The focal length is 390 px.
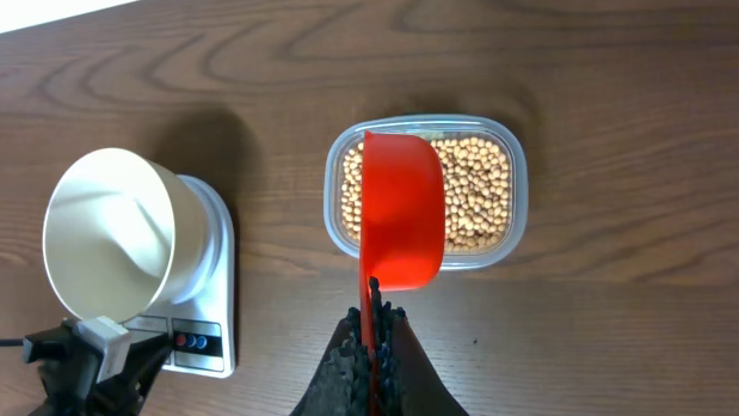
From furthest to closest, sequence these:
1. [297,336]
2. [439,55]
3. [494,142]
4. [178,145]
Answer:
[178,145]
[297,336]
[439,55]
[494,142]

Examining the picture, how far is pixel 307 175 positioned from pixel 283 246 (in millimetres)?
82

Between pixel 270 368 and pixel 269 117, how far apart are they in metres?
0.276

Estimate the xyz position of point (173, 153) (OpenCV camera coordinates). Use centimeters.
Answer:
(-24.1, -6.7, 46.9)

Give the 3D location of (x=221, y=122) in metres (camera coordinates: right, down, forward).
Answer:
(-0.175, -0.101, 0.451)

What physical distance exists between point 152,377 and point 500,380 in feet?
1.151

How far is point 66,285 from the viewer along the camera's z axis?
38.0cm

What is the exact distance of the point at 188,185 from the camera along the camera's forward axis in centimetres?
41.8

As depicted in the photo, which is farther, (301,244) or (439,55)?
(301,244)

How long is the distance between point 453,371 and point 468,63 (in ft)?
0.958

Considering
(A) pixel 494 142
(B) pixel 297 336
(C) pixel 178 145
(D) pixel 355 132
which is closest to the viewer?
(A) pixel 494 142

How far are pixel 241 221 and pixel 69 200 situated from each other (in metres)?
0.173

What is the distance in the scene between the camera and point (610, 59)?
0.340 m

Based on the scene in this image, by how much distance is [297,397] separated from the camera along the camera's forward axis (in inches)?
16.04

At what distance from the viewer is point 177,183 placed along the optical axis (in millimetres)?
370

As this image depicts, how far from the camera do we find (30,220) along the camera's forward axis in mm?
536

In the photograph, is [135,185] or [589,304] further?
[135,185]

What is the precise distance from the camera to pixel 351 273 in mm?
397

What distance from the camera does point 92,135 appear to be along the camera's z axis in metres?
0.510

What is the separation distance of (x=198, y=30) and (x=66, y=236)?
27.9 cm

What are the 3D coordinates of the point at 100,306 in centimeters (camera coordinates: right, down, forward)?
(-26.8, 9.8, 37.9)

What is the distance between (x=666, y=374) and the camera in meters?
0.316

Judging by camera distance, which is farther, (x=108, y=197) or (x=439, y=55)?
(x=108, y=197)
